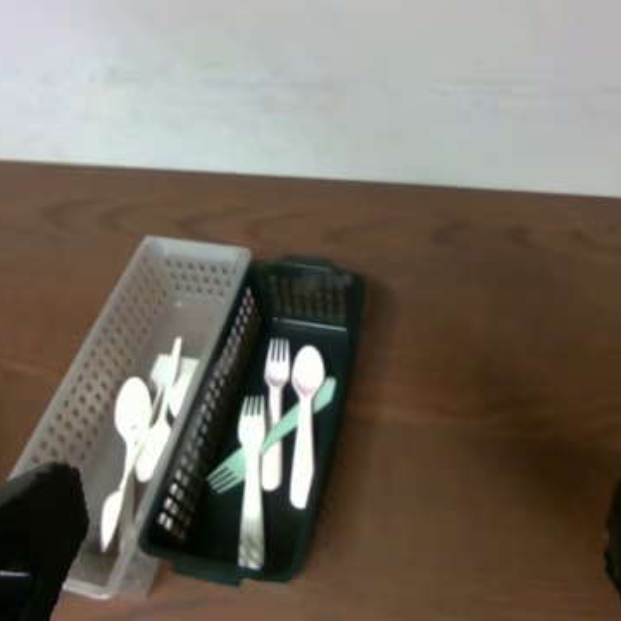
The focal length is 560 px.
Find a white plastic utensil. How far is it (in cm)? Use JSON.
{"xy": [309, 363], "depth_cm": 57.0}
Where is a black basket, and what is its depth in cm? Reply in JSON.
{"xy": [299, 301], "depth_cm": 60.5}
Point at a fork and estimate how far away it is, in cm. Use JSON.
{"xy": [252, 414], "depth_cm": 54.6}
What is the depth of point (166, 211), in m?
0.760
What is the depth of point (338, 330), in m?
0.619
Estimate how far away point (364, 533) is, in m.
0.496
